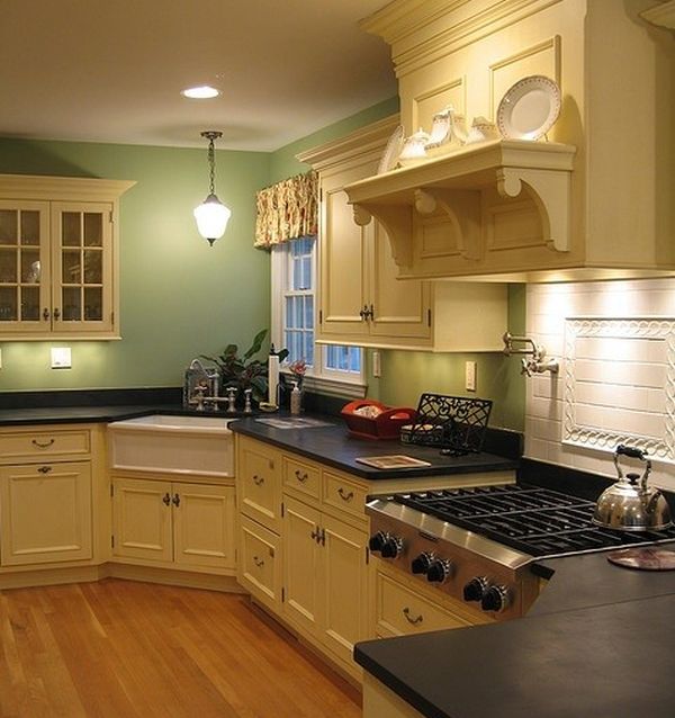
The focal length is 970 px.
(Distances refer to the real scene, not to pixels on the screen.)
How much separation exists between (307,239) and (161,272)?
94 centimetres

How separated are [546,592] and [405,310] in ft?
6.08

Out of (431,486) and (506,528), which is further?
(431,486)

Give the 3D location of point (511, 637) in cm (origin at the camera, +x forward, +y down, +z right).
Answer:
(169, 49, 30)

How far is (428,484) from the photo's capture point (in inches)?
134

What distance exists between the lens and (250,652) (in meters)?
4.18

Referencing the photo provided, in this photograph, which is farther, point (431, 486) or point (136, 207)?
point (136, 207)

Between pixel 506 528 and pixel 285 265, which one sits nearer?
pixel 506 528

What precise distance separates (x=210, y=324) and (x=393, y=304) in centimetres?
236

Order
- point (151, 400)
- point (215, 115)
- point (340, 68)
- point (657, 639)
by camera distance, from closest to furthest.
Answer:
point (657, 639), point (340, 68), point (215, 115), point (151, 400)

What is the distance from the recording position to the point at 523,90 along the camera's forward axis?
2.69 m

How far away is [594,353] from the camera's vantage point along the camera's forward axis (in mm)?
3113

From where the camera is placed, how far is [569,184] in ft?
8.31

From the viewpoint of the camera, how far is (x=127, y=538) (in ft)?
17.1

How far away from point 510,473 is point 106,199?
122 inches

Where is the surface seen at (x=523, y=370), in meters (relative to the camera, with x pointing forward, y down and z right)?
(3.45, 0.04, 0.66)

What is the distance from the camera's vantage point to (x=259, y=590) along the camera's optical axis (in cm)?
458

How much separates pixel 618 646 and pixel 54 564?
13.5ft

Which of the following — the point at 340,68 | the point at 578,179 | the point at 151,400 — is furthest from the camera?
the point at 151,400

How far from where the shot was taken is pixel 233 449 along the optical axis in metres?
4.88

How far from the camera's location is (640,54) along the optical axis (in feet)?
8.31

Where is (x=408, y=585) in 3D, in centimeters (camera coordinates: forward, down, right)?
(310, 72, 23)

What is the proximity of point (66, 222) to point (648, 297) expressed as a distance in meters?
3.63
